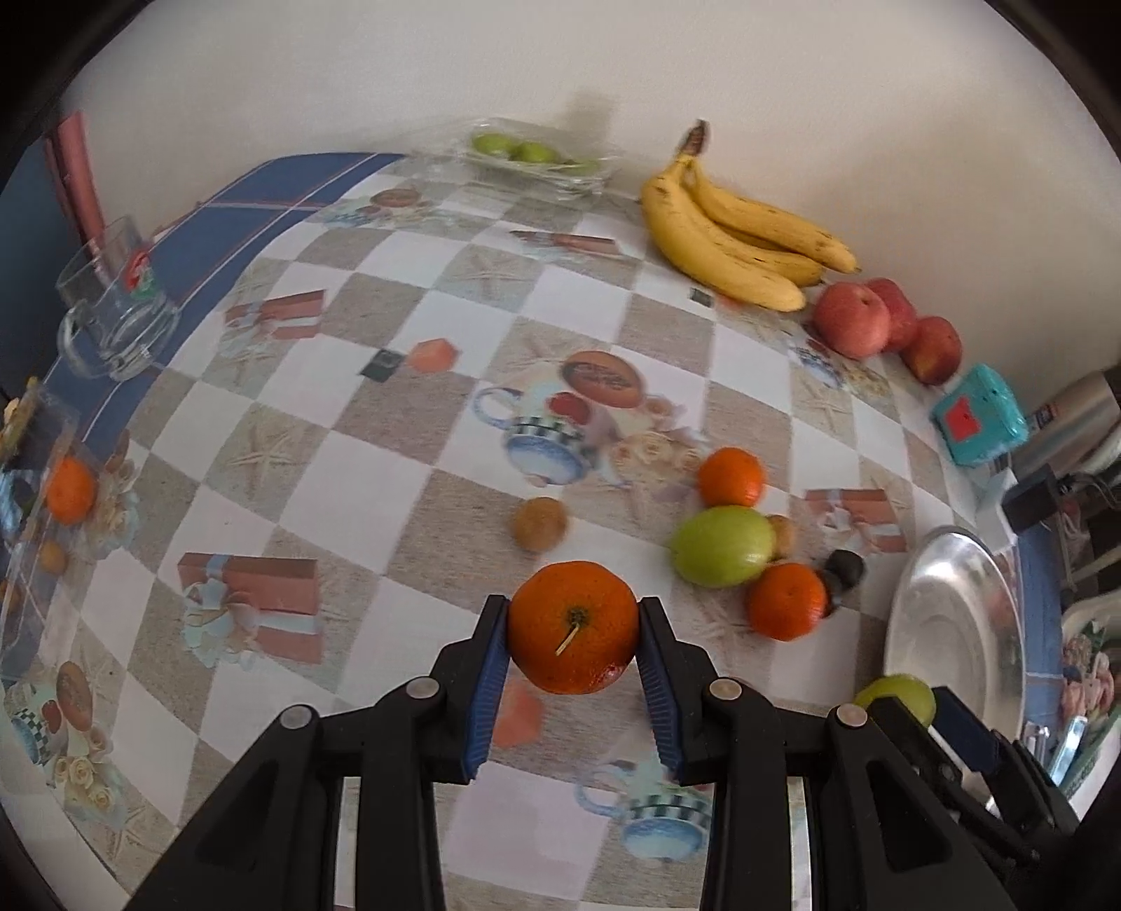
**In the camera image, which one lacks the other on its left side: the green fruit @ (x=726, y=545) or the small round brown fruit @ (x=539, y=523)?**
the small round brown fruit

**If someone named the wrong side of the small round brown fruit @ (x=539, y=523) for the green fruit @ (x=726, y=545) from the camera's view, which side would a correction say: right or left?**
right

